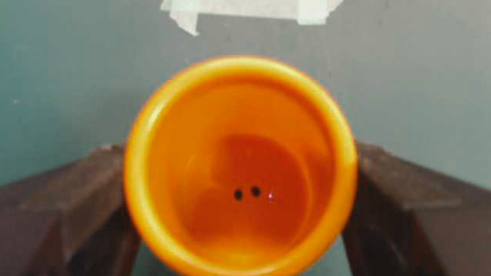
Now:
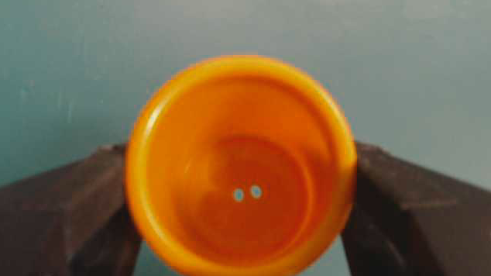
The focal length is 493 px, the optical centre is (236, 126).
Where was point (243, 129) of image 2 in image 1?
moved
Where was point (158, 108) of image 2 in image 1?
moved
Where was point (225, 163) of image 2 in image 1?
moved
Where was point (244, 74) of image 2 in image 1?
moved
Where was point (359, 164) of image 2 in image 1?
on the gripper
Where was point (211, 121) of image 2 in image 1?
moved
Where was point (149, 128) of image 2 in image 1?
moved
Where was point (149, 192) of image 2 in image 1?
moved
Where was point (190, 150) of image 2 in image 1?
moved
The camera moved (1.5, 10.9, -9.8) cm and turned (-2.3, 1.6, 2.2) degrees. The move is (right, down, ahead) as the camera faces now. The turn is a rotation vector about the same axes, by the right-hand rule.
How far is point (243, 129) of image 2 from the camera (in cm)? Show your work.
Same point in image 1: it moved, so can't triangulate
Estimated depth ≈ 15.4 cm
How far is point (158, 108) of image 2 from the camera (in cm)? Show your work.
Same point in image 1: it moved, so can't triangulate
Estimated depth ≈ 12.6 cm
